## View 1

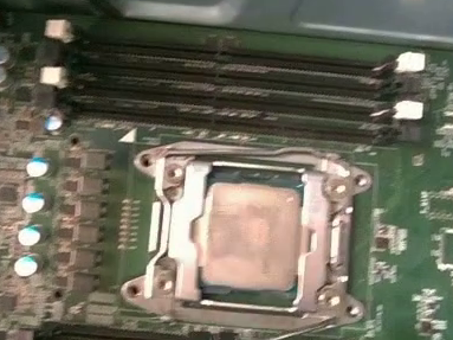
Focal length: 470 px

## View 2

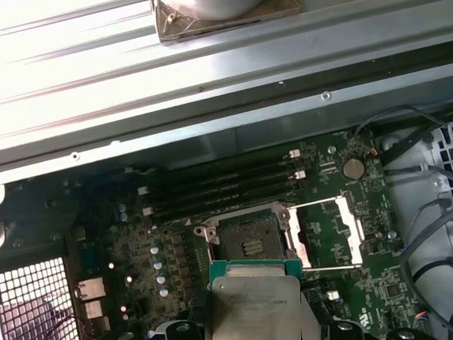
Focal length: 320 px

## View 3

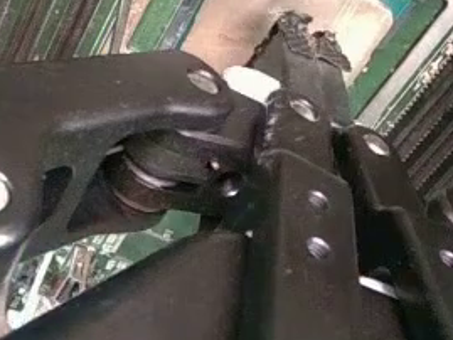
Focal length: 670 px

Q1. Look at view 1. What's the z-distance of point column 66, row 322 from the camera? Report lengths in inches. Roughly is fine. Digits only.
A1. 8

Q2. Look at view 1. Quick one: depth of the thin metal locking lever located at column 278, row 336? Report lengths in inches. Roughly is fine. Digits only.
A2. 8

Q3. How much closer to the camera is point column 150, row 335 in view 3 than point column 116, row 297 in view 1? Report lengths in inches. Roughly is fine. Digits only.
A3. 5

